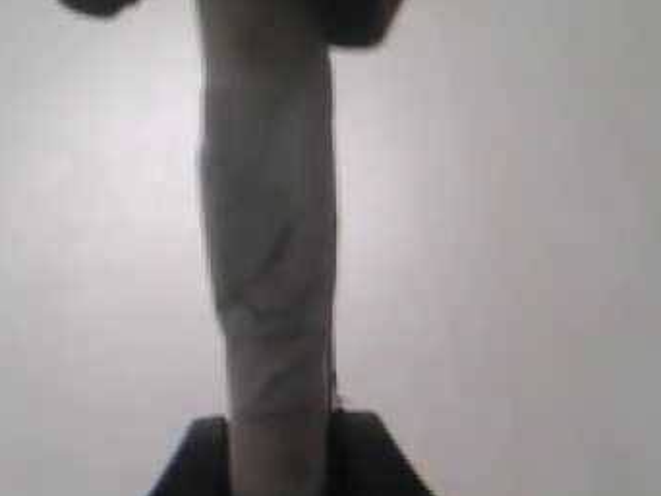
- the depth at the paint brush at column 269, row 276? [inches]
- Its depth is about 3.5 inches.
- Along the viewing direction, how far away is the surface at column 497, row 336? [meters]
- The depth is 0.370 meters.
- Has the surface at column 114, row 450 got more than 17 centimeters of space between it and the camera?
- Yep
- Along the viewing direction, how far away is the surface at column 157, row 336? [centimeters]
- Approximately 34.0 centimeters.
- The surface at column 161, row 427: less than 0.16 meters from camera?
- Nope
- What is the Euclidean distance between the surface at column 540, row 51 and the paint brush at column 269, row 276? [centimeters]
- They're about 47.3 centimeters apart.
